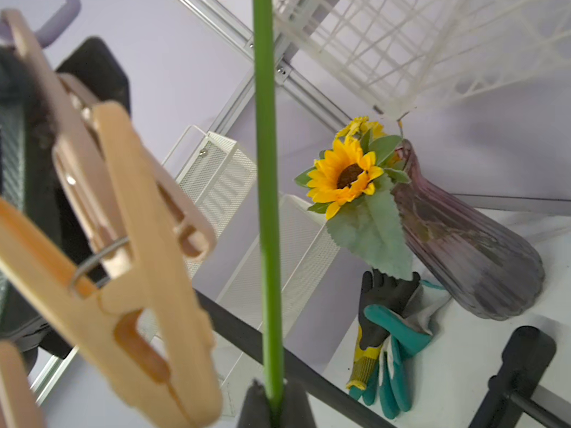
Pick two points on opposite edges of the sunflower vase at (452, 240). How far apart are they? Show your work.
True size ≈ 8.2 cm
Edges: (428, 270), (478, 211)
Size in the image = sqrt((478 - 428)^2 + (270 - 211)^2) = 77 px
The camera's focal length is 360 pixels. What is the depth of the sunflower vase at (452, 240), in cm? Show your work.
Distance = focal length * true size / size in the image = 360 * 8.2 / 77 = 38.3 cm
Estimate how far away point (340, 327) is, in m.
0.699
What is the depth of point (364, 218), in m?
0.319
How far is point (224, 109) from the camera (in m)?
0.643
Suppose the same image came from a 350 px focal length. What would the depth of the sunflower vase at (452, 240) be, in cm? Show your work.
Distance = focal length * true size / size in the image = 350 * 8.2 / 77 = 37.3 cm
